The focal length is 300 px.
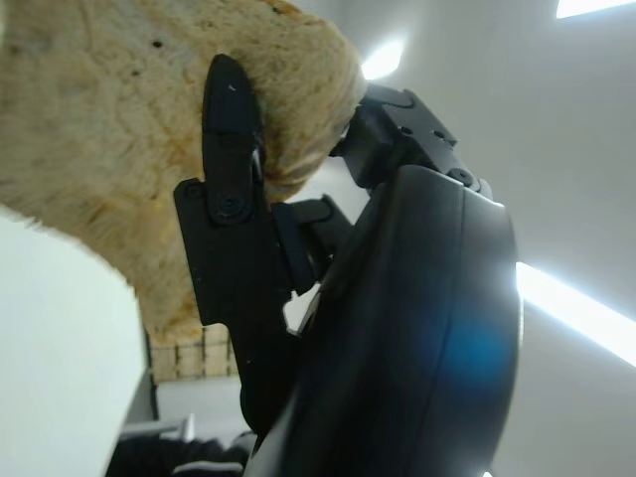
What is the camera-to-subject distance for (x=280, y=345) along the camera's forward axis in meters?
0.071

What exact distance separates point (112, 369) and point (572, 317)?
77.79 inches

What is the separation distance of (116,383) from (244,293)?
2.021 ft

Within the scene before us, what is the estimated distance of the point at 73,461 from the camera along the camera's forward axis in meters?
0.372

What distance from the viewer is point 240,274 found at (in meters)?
0.073

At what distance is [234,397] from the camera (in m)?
3.305

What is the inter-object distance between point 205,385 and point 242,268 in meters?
3.662

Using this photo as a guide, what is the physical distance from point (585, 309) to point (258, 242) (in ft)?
6.529

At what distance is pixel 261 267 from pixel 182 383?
11.924 feet

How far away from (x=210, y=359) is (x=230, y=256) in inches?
135.82

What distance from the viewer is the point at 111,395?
50.5 cm

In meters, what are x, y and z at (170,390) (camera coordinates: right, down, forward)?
(-1.405, 1.611, 3.057)

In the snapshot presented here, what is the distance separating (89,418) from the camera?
1.390 ft

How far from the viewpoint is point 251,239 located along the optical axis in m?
0.075

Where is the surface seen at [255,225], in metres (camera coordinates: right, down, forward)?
(-0.013, -0.002, 0.076)

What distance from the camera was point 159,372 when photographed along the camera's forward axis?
2.947 m

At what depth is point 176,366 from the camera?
2.998 metres

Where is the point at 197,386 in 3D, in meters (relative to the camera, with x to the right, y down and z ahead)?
(-1.164, 1.618, 3.155)
